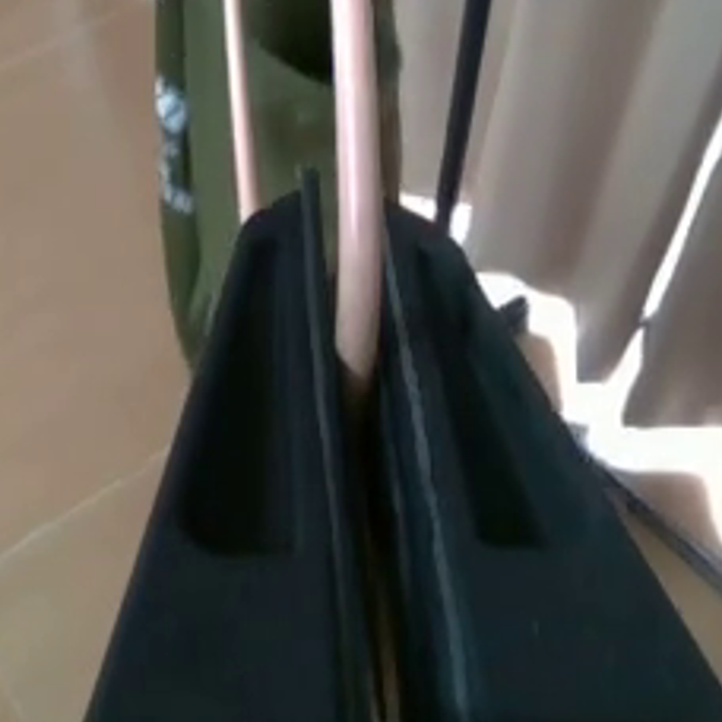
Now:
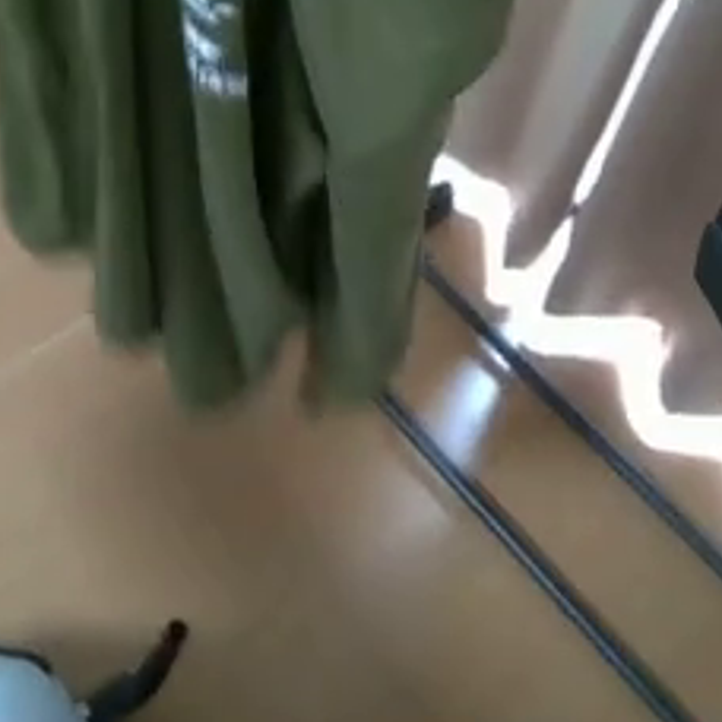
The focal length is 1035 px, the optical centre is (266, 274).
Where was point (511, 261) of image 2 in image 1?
[586, 376]
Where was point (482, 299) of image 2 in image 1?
[560, 417]
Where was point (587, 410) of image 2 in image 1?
[679, 526]
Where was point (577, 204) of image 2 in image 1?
[648, 317]
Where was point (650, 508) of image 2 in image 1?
out of view
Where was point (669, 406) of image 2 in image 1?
out of view
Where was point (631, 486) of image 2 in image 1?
out of view
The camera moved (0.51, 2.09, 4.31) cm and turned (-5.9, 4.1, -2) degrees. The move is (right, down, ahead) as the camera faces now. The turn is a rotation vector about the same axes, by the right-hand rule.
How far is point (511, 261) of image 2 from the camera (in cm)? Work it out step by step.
Same point in image 1: (586, 376)
Lens distortion: small
Corrected for the turn = (586, 376) rotated by (5.9, -4.1, 2) degrees = (503, 278)
Shift in y = 278 - 261 = 17 px
Pixels from centre = 278 - 274 = 4 px
Depth = (focal length × move down - pixels from centre × move ahead) / shift = (1035 × 2.09 - 4 × 4.31) / 17 = (2163.15 - 17.24) / 17 = 2145.91 / 17 = 126.2 cm
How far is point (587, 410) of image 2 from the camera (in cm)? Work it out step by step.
Same point in image 1: (679, 526)
Lens distortion: small
Corrected for the turn = (679, 526) rotated by (5.9, -4.1, 2) degrees = (581, 423)
Shift in y = 423 - 410 = 13 px
Pixels from centre = 423 - 274 = 149 px
Depth = (focal length × move down - pixels from centre × move ahead) / shift = (1035 × 2.09 - 149 × 4.31) / 13 = (2163.15 - 642.19) / 13 = 1520.96 / 13 = 117.0 cm
